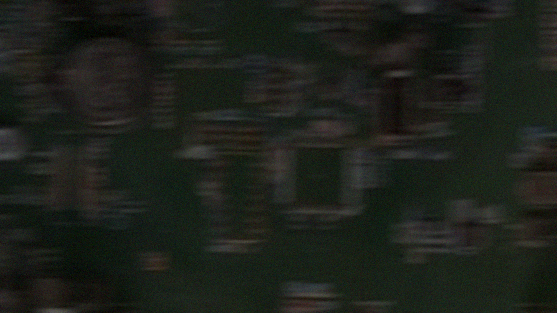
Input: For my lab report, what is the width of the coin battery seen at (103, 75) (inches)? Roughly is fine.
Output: ~1 in
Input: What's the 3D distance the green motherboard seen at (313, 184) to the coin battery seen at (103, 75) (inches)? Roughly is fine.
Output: ~2 in
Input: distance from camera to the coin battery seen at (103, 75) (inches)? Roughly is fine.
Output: ~8 in
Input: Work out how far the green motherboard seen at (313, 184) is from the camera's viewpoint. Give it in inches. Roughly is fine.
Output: ~8 in
